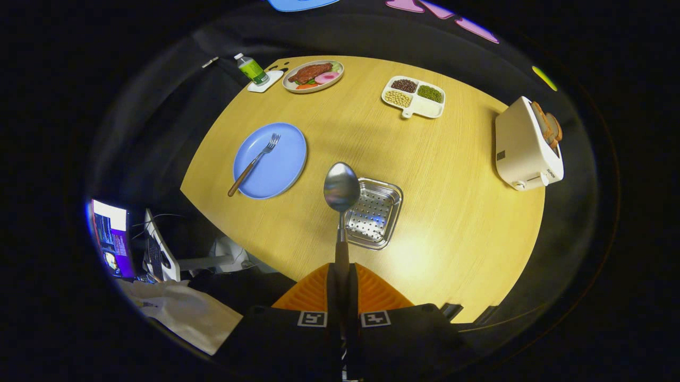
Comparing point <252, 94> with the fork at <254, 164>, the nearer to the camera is the fork at <254, 164>.
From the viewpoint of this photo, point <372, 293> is 0.09 m away.
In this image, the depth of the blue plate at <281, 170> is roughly 0.36 m.
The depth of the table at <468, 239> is 0.27 m.
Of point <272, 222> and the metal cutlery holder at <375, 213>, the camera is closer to the metal cutlery holder at <375, 213>.
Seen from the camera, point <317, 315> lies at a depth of 0.06 m.
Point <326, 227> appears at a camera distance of 0.33 m.
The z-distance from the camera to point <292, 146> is 0.36 m.
